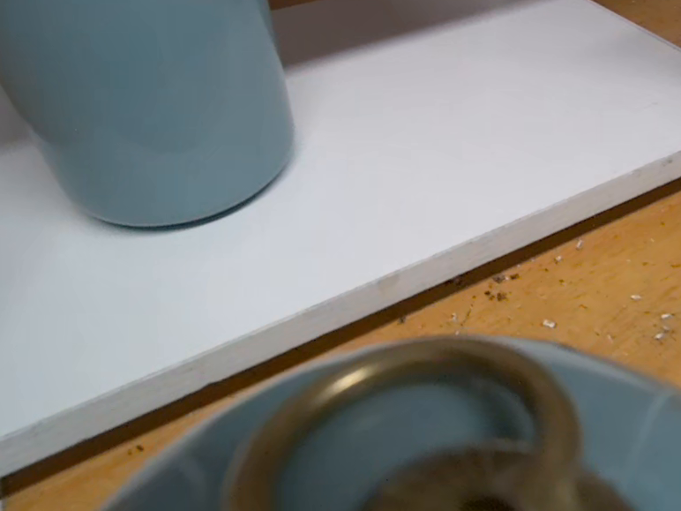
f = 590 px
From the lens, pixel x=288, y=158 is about 8.1in away.
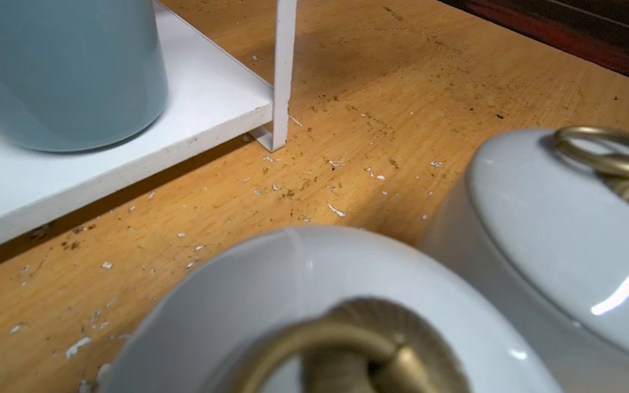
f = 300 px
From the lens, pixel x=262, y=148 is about 7.7in away.
